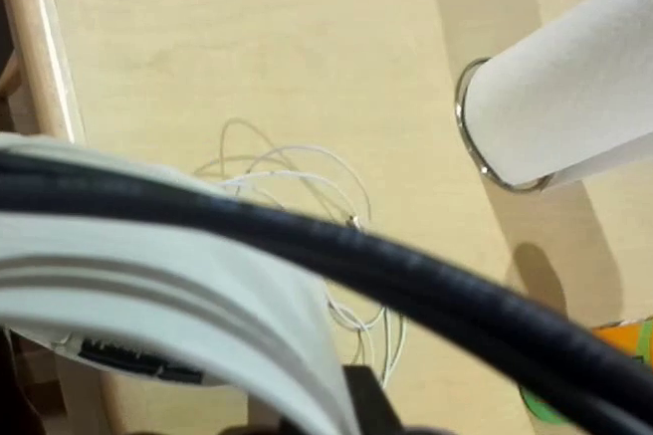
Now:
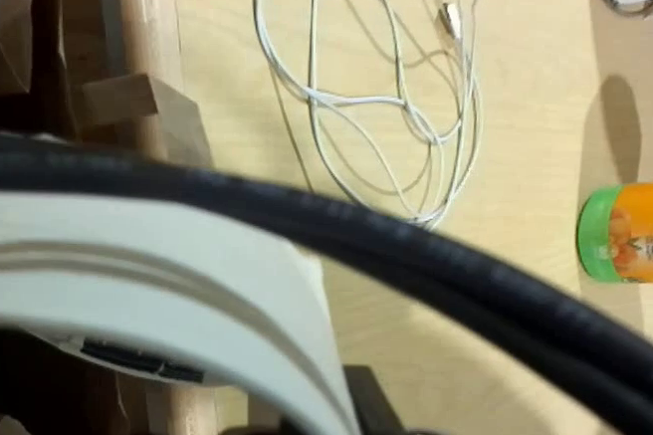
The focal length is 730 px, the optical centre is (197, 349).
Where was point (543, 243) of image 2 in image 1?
[489, 395]
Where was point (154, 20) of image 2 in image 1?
hidden
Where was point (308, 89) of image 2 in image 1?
hidden
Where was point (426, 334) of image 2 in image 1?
out of view
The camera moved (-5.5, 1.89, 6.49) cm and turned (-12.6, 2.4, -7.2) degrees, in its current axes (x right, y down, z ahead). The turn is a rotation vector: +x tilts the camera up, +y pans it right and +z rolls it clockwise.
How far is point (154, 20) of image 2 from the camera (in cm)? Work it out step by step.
Match in image 1: hidden, so can't triangulate
Estimated depth ≈ 43.7 cm
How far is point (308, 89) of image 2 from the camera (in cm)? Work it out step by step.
Match in image 1: hidden, so can't triangulate
Estimated depth ≈ 49.6 cm
